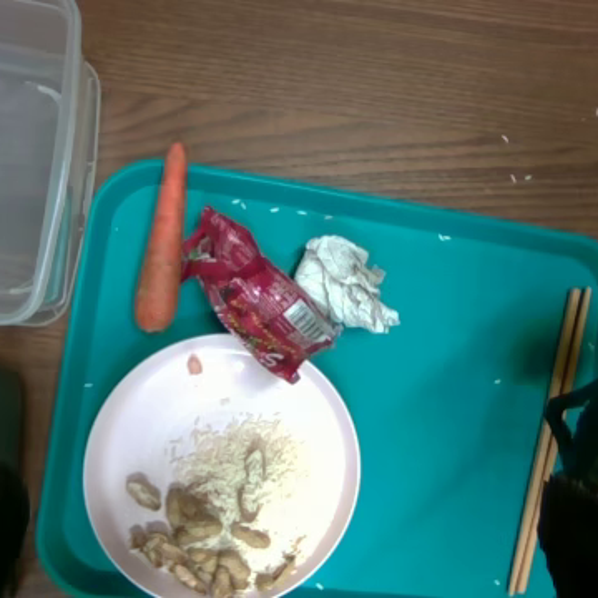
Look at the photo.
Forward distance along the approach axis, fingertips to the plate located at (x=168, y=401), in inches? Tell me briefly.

About 9.3in.

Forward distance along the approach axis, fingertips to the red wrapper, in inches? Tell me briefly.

About 10.2in.

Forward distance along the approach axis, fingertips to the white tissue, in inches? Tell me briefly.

About 10.3in.

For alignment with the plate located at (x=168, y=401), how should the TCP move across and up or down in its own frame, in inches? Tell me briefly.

Move the gripper 3.2in to the left and 6.1in down.

